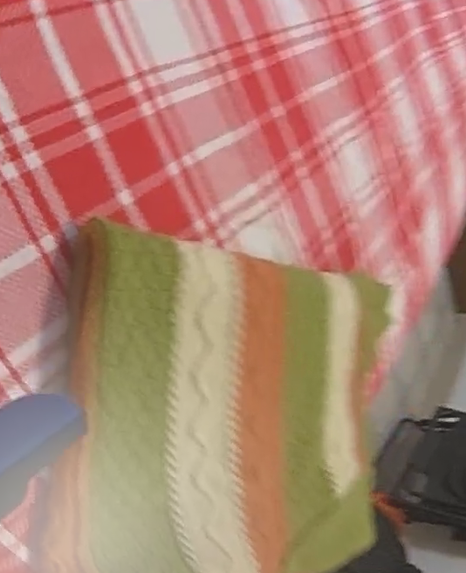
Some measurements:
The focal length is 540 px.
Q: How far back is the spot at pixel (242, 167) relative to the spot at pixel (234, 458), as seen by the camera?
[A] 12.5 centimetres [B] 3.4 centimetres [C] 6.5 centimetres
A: C
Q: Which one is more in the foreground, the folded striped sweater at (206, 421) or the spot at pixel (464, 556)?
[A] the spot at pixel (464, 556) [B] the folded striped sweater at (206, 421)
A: B
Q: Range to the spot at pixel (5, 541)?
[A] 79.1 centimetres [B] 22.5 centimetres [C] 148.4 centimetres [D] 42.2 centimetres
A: B
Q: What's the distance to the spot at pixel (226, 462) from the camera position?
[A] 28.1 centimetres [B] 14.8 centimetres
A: A
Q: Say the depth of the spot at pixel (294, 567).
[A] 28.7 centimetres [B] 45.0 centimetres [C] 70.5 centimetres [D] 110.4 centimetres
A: A
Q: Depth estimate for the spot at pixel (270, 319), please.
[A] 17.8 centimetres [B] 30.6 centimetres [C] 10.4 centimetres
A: B
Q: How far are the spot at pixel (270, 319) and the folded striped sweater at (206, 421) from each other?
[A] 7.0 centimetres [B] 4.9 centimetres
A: A
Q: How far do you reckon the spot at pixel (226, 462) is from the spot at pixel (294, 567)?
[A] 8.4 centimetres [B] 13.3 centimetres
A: A
